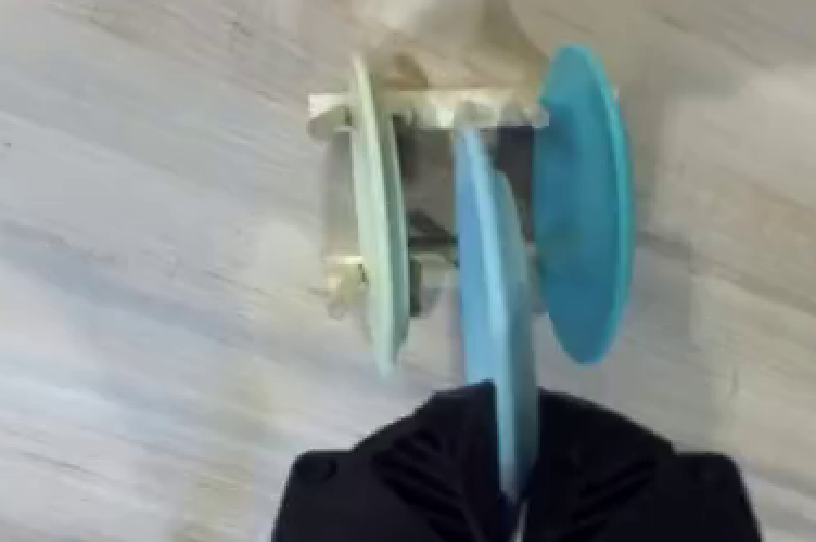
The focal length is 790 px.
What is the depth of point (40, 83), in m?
0.329
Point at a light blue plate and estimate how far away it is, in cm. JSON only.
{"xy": [495, 295], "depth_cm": 16.9}
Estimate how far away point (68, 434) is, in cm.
38.3
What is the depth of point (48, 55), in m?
0.325
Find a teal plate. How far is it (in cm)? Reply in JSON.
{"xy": [578, 198], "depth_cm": 28.0}
